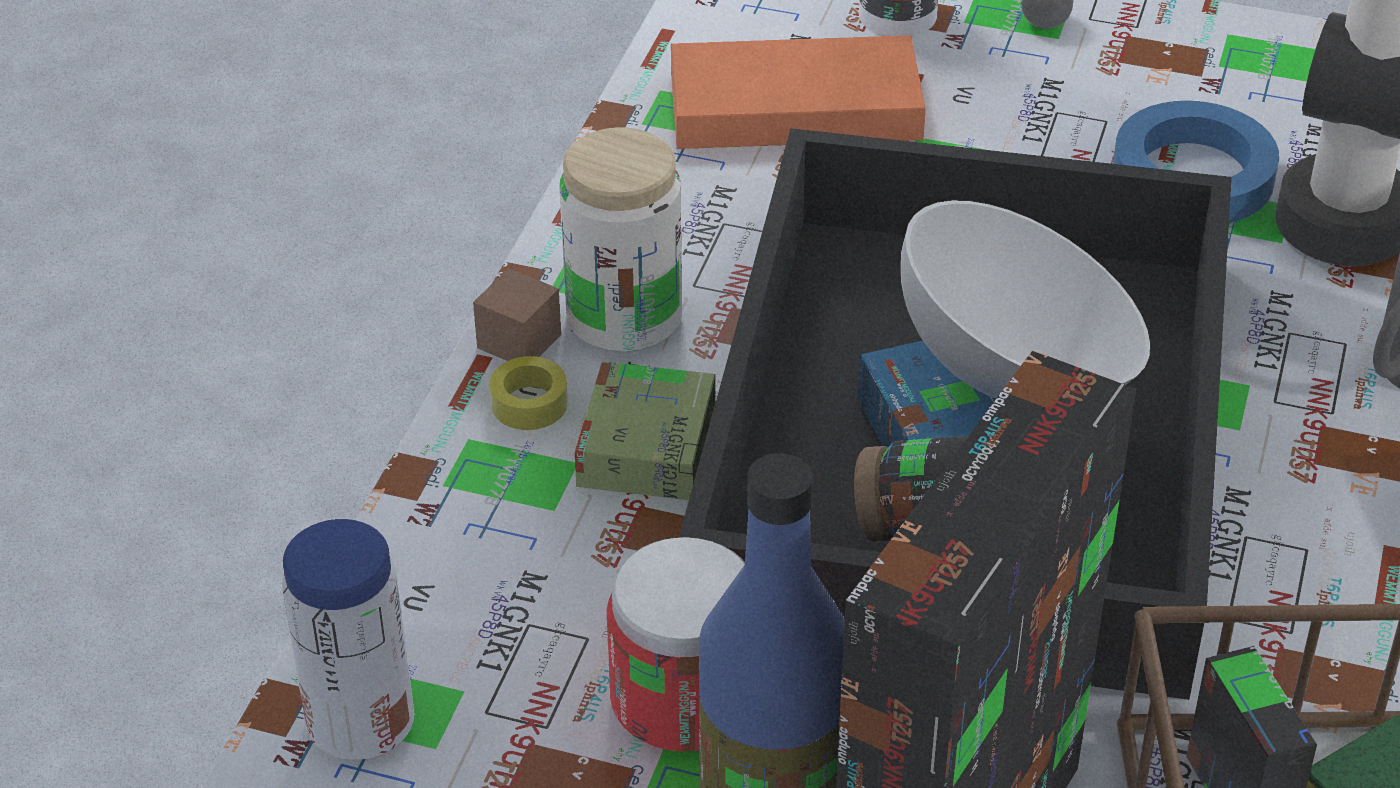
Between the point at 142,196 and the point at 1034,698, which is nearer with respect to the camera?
the point at 1034,698

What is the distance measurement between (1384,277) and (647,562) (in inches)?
24.42

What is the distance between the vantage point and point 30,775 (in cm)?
231.9

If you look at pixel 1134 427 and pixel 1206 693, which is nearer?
pixel 1206 693

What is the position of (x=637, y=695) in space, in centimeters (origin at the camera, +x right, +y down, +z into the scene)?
(-3.5, 16.8, 139.2)

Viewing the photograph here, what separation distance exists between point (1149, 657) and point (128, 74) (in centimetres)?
210.4

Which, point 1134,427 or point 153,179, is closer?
point 1134,427

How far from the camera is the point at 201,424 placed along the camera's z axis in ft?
8.741

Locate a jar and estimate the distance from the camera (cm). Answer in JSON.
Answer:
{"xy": [348, 638], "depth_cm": 134.0}

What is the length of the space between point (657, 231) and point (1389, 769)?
1.834 feet

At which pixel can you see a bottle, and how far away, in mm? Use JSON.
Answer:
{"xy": [772, 649], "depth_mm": 1195}

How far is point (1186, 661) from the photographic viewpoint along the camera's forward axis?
1424mm

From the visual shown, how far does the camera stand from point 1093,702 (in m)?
1.444

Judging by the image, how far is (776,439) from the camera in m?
1.601

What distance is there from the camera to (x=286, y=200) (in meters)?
2.944

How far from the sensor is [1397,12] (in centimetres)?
162.2

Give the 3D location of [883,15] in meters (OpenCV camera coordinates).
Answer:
(0.141, -0.291, 1.924)

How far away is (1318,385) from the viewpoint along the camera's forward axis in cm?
164.1

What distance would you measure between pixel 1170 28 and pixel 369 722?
90.6 cm
